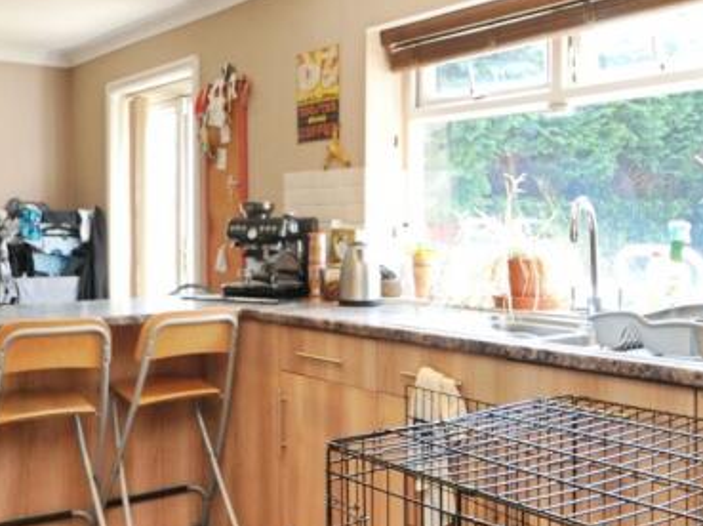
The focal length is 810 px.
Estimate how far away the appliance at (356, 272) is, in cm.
299.9
